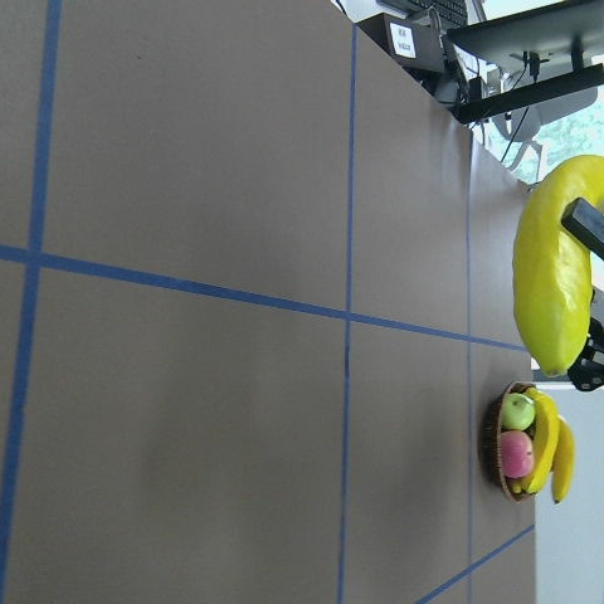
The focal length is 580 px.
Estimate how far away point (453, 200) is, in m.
1.045
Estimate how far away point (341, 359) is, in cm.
71.4
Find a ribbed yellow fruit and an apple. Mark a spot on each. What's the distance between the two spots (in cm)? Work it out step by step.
Ribbed yellow fruit: at (551, 261), depth ≈ 30.1 cm
Apple: at (517, 405), depth ≈ 110.7 cm
Difference across the image ≈ 29.3 cm
Depth difference = 110.7 − 30.1 = 80.6 cm
Total distance = √(difference across the image² + depth difference²) = √(29.3² + 80.6²) = 85.8 cm
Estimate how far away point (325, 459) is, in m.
0.673
